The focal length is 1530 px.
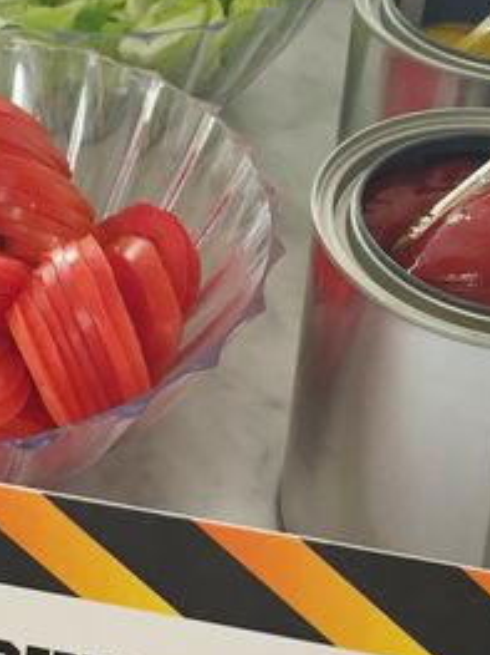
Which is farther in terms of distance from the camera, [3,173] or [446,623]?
[3,173]

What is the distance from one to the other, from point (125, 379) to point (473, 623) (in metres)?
0.19

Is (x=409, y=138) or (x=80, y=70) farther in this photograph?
(x=80, y=70)

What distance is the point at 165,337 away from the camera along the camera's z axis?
2.06ft

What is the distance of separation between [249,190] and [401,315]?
0.20 m

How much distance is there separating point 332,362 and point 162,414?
128mm

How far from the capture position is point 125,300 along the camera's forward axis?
620 mm

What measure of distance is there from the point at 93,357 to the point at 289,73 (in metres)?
0.51

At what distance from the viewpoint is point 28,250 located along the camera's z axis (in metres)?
0.66

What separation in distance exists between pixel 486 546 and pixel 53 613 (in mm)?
190

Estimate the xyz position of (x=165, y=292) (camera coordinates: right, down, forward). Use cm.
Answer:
(-3, -1, 62)

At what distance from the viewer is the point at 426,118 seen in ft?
2.15

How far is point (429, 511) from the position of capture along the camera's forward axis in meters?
0.58

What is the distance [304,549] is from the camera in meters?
0.47

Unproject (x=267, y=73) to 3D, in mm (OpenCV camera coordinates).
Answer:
(15, -174, 1047)

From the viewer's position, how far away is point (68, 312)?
0.58 metres

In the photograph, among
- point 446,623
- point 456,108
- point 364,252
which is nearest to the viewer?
point 446,623

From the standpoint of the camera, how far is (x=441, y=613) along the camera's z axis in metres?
0.46

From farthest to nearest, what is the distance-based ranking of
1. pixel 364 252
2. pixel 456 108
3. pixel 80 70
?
pixel 80 70, pixel 456 108, pixel 364 252

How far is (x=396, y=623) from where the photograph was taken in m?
0.47

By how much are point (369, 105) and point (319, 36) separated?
350 millimetres

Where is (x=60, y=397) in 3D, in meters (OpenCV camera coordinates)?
(-0.07, 0.03, 0.59)

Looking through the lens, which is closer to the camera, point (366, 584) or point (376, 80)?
point (366, 584)
